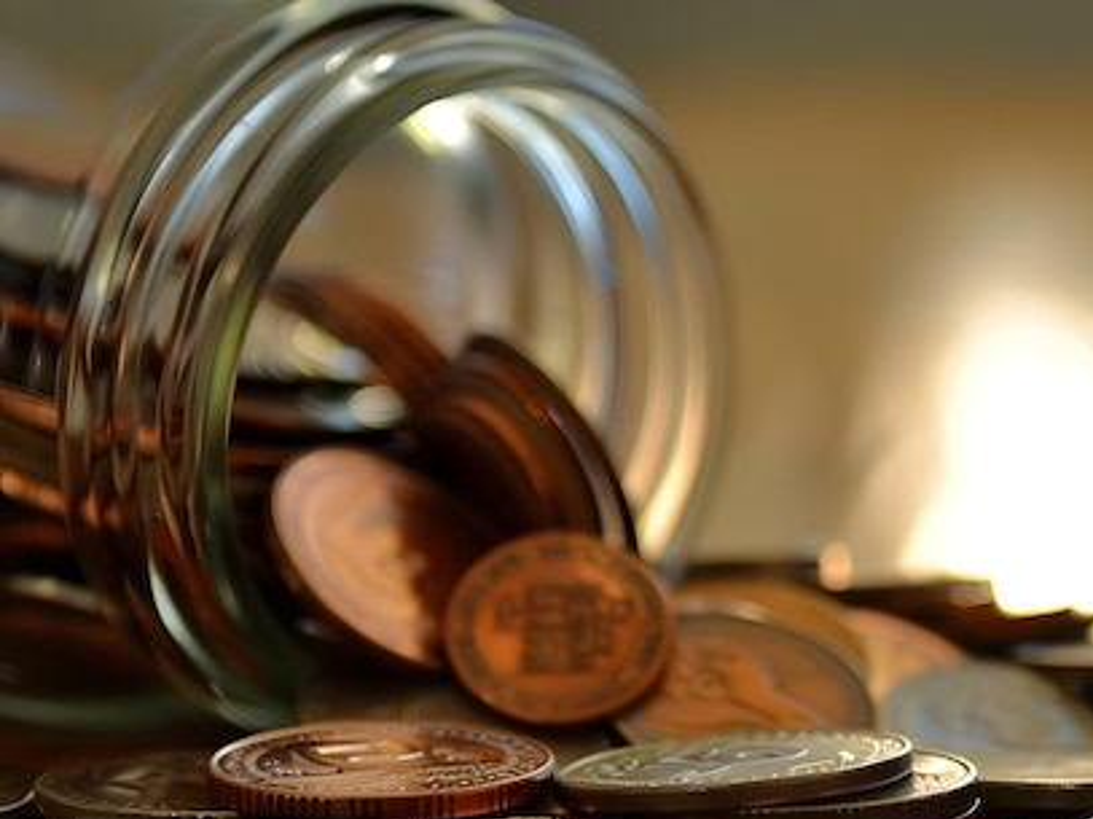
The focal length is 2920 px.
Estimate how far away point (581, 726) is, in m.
0.224
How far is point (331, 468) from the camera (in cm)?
23.9
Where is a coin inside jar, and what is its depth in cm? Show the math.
Location: (371, 549)
Edge pixels: (294, 457), (441, 667)
Apparent size = √((441 − 294)² + (667 − 457)²) = 256 px
Actual size ≈ 2.1 cm
Depth = focal length × actual size / apparent size = 2920 × 2.1 / 256 = 24.0 cm
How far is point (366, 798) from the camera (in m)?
0.190
